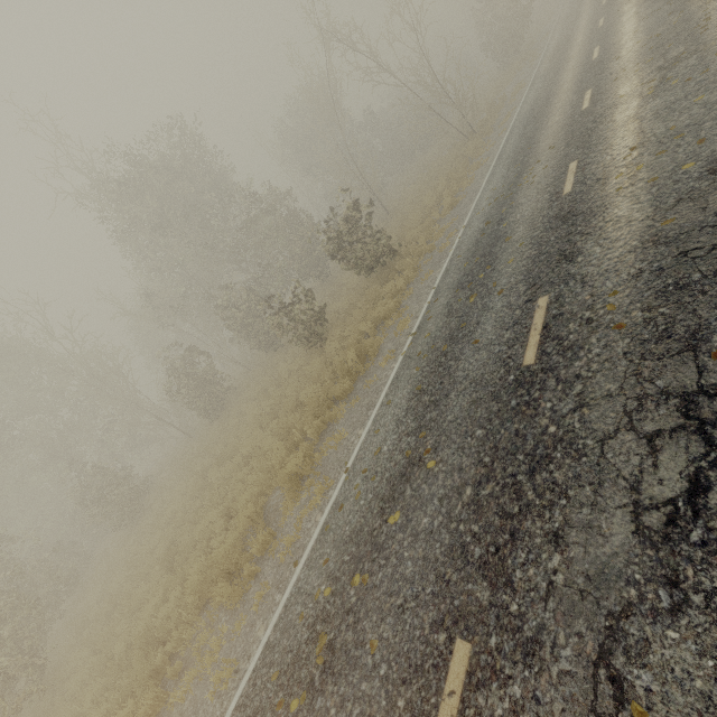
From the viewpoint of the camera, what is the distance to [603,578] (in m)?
2.95

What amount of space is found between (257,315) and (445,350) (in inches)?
603

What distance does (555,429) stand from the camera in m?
4.19

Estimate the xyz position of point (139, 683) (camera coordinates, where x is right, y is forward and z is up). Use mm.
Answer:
(-4460, 7301, -6628)

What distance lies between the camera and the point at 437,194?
17.6 meters

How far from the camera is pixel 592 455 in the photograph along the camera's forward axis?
12.1ft

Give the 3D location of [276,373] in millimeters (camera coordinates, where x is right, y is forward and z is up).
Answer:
(-4310, 18766, -792)

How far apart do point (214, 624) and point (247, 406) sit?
432 inches

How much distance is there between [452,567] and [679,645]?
197cm

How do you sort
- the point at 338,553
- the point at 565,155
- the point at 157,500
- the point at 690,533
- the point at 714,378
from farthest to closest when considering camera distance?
the point at 157,500
the point at 565,155
the point at 338,553
the point at 714,378
the point at 690,533

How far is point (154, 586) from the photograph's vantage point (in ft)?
35.2

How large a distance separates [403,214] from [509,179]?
1156 cm

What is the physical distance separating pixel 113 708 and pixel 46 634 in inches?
474

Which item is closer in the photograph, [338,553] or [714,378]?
[714,378]

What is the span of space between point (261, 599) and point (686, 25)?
16810 mm

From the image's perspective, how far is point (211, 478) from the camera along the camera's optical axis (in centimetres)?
1522

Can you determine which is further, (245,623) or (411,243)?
(411,243)

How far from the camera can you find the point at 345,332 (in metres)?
13.1

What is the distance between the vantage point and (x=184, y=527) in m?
12.5

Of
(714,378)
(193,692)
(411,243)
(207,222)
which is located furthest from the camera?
(207,222)

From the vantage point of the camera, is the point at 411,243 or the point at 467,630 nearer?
the point at 467,630

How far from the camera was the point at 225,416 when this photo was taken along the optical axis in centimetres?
2009
